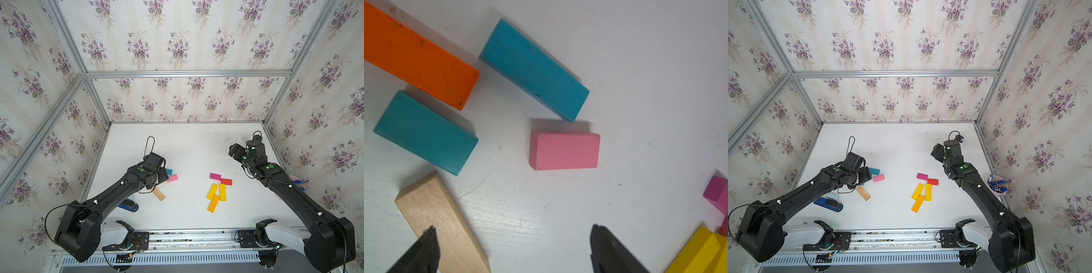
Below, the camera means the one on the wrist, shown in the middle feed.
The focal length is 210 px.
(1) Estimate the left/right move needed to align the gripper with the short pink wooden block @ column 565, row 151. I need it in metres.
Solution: Right by 0.039 metres.
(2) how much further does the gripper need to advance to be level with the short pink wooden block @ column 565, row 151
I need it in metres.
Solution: 0.080 metres.
